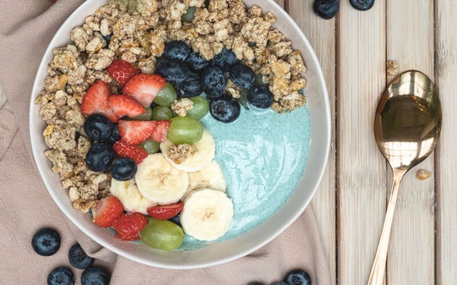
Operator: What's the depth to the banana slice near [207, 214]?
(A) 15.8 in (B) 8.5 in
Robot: A
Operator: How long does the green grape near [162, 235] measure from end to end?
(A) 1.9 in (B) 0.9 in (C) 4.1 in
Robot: B
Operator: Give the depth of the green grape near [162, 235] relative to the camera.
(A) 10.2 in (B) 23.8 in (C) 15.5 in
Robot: C
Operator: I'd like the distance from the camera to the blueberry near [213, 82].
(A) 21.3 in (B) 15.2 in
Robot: B
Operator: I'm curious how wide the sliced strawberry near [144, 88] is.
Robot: 0.7 in.
